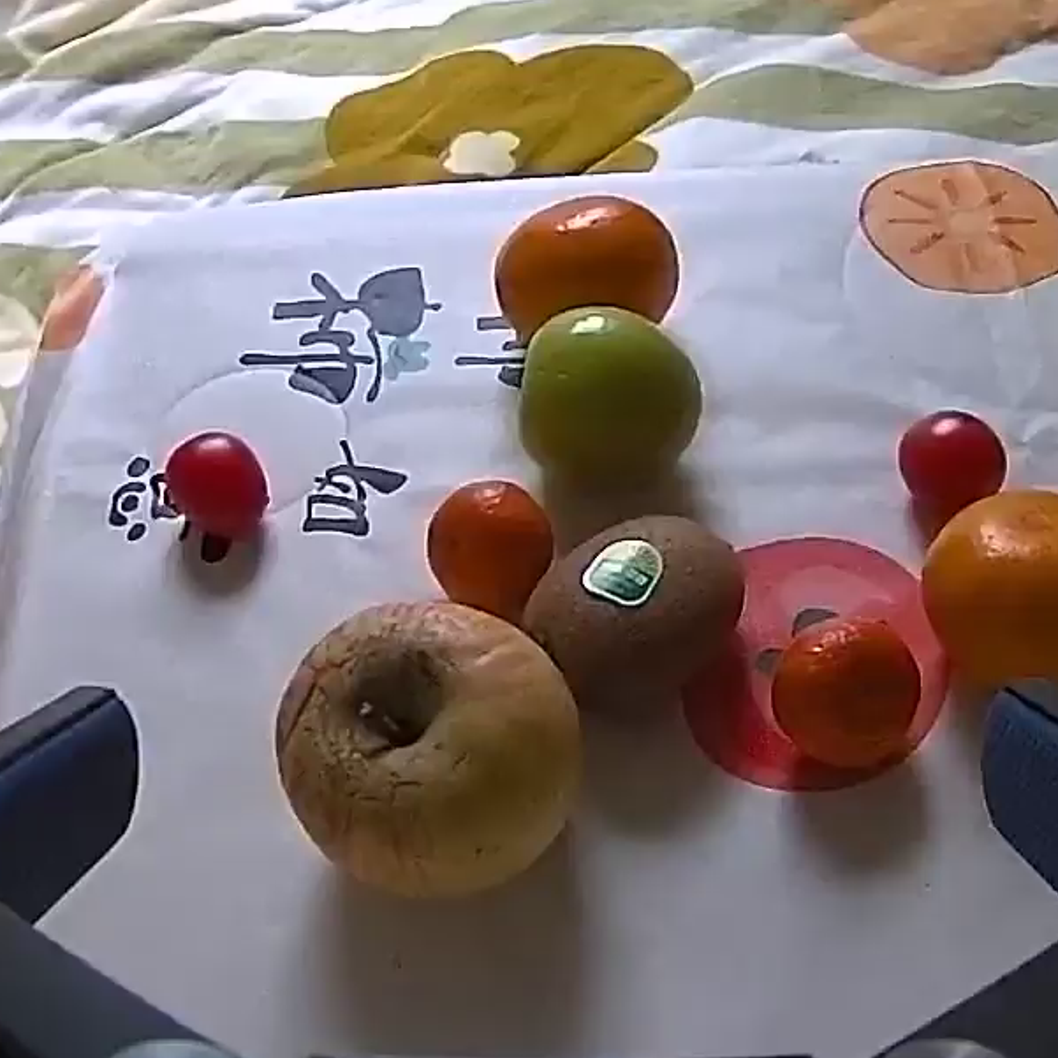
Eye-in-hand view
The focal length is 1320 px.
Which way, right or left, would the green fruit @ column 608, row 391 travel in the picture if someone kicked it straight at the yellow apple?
left
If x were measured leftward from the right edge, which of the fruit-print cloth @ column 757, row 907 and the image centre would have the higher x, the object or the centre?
the centre
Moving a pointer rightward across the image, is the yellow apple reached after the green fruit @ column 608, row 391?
no
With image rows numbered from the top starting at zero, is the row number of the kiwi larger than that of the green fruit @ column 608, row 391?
yes
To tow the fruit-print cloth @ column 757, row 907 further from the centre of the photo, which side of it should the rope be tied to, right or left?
right
